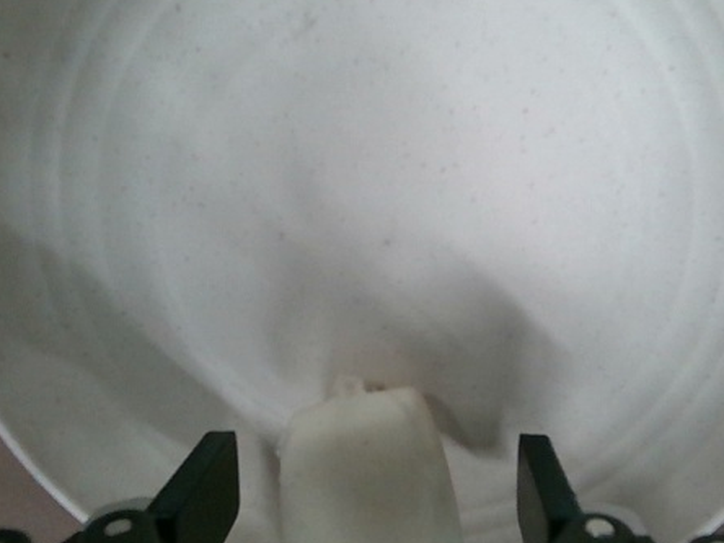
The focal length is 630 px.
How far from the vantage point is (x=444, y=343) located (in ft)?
0.528

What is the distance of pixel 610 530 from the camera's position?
10.9cm

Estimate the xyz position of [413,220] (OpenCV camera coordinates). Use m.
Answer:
(0.013, -0.012, 0.152)

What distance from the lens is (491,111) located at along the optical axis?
14.1 cm

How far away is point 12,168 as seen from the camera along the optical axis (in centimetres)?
15.1

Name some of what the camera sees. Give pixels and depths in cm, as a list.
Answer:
- pale bun (374,507): 14.0 cm
- plate (397,124): 14.4 cm

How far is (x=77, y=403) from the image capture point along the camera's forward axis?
169 mm

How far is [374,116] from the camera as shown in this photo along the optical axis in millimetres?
145

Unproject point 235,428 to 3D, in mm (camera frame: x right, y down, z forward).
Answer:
(-34, 42, 177)

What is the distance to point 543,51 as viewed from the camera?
0.135 meters

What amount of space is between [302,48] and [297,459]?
0.093 meters

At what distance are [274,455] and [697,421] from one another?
0.361 ft

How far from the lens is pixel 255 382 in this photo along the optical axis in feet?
0.563

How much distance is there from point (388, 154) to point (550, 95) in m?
0.039

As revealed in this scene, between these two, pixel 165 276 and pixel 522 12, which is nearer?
pixel 522 12

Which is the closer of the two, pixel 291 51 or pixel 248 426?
pixel 291 51

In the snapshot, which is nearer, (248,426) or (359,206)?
(359,206)

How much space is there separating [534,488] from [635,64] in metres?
0.095
